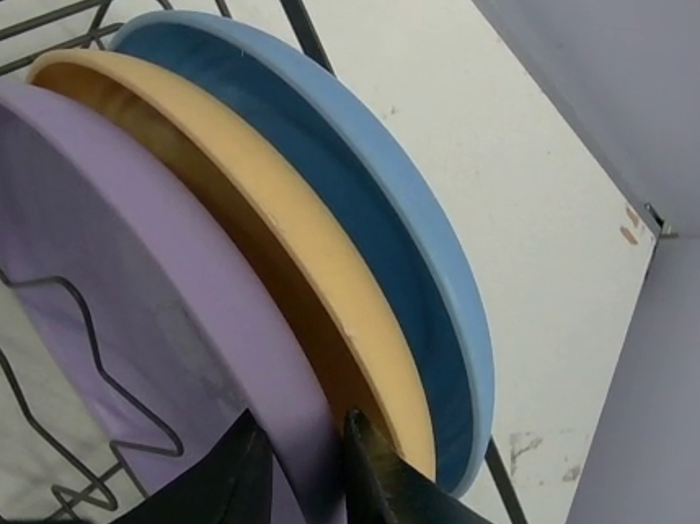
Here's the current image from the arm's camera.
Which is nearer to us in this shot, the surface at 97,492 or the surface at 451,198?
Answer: surface at 97,492
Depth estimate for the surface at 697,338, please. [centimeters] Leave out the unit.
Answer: 60.6
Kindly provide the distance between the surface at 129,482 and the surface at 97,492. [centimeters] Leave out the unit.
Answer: 1.6
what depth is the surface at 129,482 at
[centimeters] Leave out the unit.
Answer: 29.7
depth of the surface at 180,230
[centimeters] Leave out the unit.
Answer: 12.6
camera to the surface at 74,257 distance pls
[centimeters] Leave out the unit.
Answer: 22.2
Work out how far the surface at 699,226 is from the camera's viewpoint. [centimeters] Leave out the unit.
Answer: 64.9
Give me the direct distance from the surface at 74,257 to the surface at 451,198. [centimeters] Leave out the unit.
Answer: 28.9
